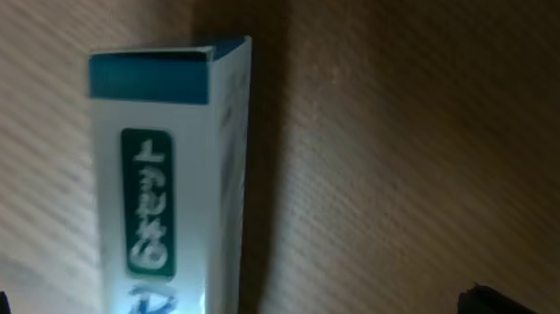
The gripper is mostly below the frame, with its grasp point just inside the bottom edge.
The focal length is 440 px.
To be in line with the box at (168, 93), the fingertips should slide 12 mm left.
